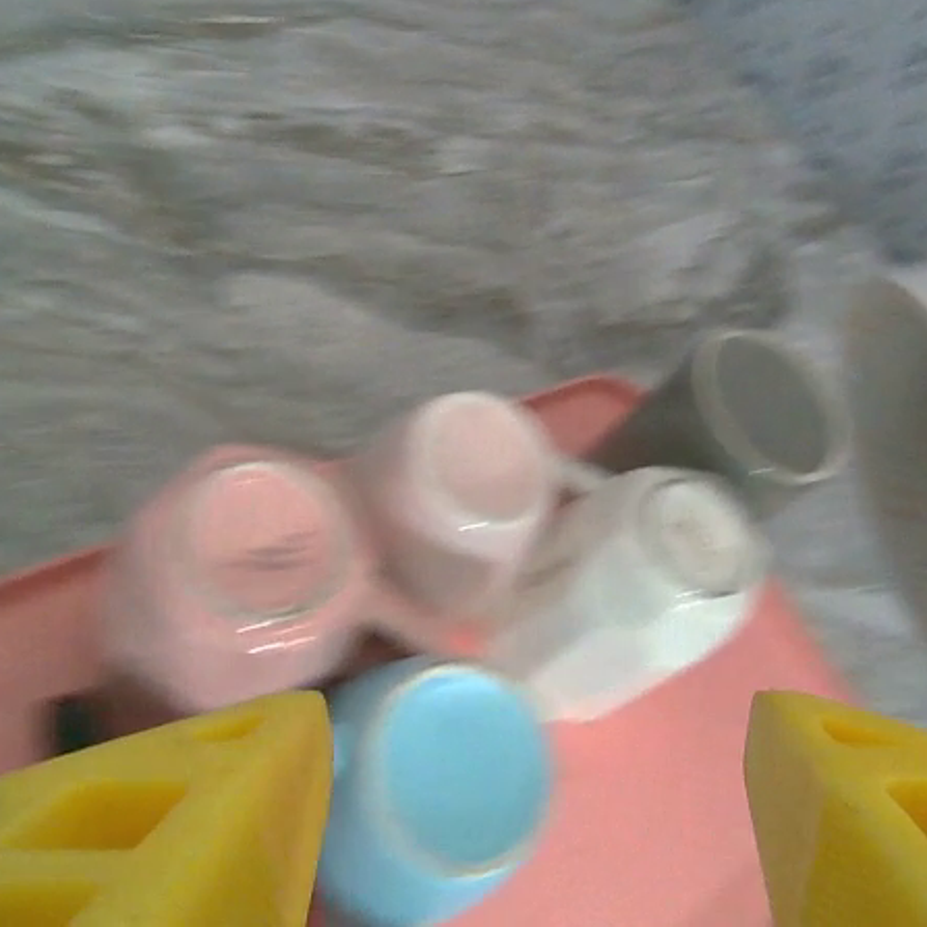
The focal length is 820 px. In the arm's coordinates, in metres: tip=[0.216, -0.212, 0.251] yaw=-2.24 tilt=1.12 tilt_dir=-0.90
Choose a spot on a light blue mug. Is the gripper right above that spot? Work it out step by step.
Light blue mug: pixel (446, 772)
Spot straight below the gripper: (232, 905)
Offset right in the image: about 0.037 m
Offset up in the image: about 0.026 m
Image right, in the arm's axes = (cos(yaw), sin(yaw)) = (cos(-2.24), sin(-2.24)) = (-0.620, -0.784)
Image up, in the arm's axes = (-sin(yaw), cos(yaw)) = (0.784, -0.620)
Move = offset right * image right + offset up * image up = 0.037 * (-0.620, -0.784) + 0.026 * (0.784, -0.620) = (-0.003, -0.045) m
New position = tip + move = (0.216, -0.212) + (-0.003, -0.045) = (0.213, -0.257) m
Length of the move = sqrt((-0.003)^2 + (-0.045)^2) = 0.045 m
Lined up (within 0.02 m)? 0.045 >= 0.02, so no
